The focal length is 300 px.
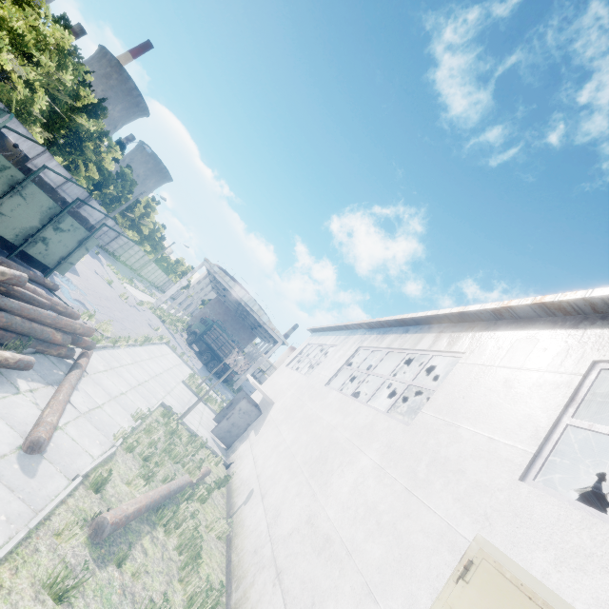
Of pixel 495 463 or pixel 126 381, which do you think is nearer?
pixel 495 463

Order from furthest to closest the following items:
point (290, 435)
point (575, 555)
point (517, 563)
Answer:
point (290, 435)
point (517, 563)
point (575, 555)

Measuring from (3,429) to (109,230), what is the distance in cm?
4381

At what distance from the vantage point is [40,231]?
36.6ft

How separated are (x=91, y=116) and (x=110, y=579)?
26.9 m

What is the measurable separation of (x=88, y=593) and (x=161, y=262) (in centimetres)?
8185

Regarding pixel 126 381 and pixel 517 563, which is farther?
pixel 126 381

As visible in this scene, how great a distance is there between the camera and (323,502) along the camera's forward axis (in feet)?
20.5

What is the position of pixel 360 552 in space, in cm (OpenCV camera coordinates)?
(86, 383, 470)

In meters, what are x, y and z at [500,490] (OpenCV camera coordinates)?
(2.50, 2.38, 3.90)

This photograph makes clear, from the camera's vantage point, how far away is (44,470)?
506 cm

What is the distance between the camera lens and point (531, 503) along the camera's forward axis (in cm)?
353

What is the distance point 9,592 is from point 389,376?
25.3ft

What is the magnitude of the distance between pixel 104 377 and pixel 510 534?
10.9 metres

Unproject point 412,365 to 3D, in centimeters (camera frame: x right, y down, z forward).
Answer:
(461, 262, 1299)

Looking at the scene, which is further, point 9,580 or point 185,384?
point 185,384

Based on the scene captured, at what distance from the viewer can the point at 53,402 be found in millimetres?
6137

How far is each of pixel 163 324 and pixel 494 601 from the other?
109 feet

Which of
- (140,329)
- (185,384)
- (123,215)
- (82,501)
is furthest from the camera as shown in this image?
(123,215)

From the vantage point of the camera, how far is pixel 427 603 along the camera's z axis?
351 centimetres

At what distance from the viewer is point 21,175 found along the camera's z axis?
10117 mm

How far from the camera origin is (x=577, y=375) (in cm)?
436

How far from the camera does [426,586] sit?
3.65 meters
